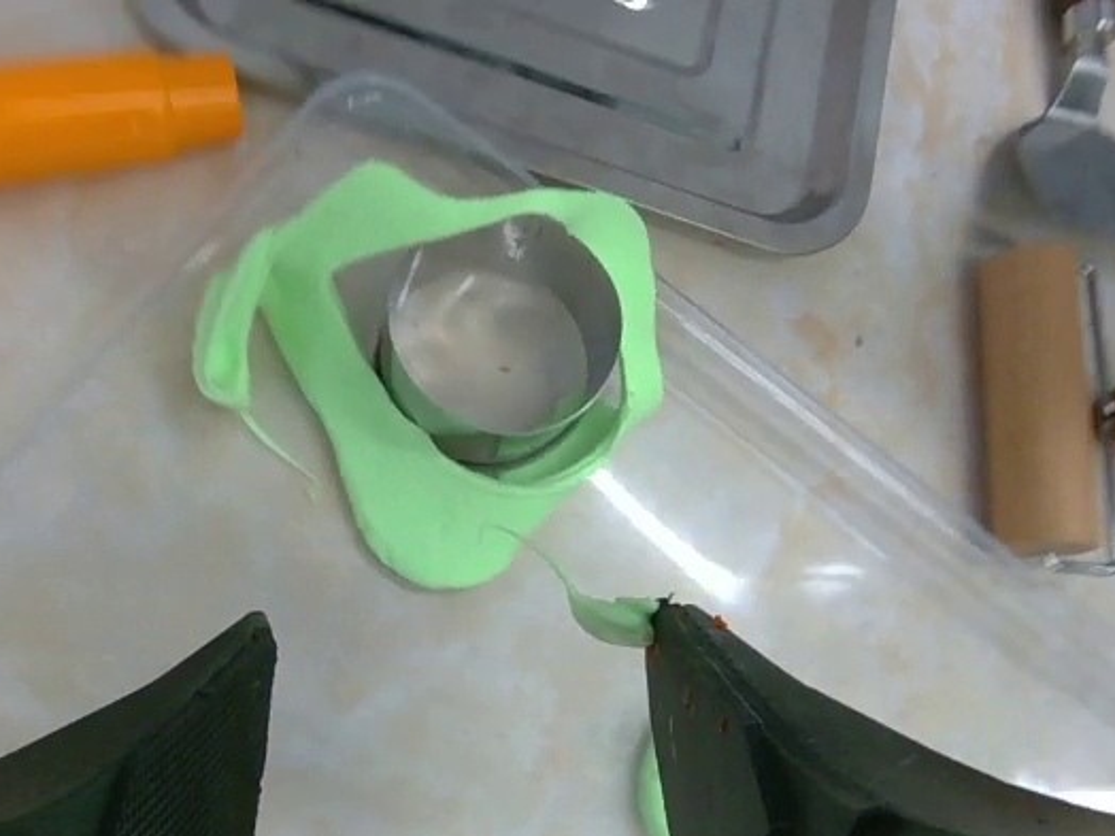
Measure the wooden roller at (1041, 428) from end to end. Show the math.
Actual size ≈ 10.8 cm
Endpoints: (1031, 245), (1048, 553)
Size in the image = √((1048 − 1031)² + (553 − 245)²) = 308 px
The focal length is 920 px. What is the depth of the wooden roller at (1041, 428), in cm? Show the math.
Depth = focal length × actual size / size in the image = 920 × 10.8 / 308 = 32.3 cm
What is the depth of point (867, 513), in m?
0.31
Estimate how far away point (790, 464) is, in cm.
30.8
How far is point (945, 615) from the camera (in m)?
0.31
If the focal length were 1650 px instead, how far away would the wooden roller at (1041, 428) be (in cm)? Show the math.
Depth = focal length × actual size / size in the image = 1650 × 10.8 / 308 = 57.9 cm
